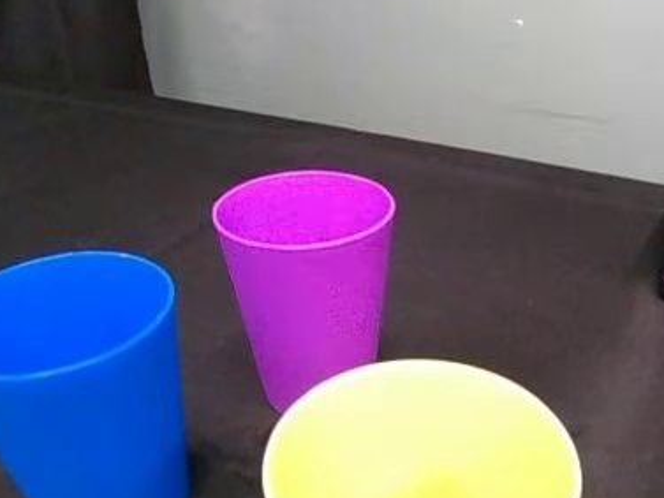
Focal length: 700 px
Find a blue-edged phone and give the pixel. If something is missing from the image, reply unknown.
unknown

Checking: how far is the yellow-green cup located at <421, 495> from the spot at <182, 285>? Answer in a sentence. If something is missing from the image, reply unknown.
The vector from the yellow-green cup located at <421, 495> to the spot at <182, 285> has a length of 8.8in.

